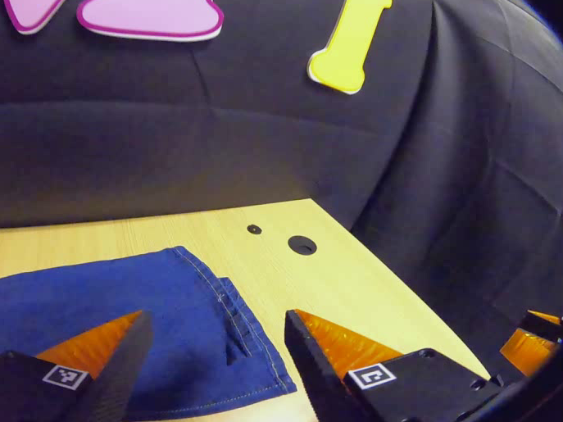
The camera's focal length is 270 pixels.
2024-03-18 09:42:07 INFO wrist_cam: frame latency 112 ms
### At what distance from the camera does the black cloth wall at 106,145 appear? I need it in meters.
Around 0.250 m.

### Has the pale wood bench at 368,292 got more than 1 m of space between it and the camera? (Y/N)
N

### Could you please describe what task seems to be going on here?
The gripper seems to be folding or handling a piece of dark blue fabric.

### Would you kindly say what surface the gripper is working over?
A pale wooden tabletop

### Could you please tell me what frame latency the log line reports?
The log line reports a frame latency of 112 ms.

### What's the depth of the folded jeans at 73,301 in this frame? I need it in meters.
Somewhere near 0.228 m.

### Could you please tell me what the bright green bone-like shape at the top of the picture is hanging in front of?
The bone-like shape is actually yellow rather than green, and it is in front of a dark cloth backdrop.

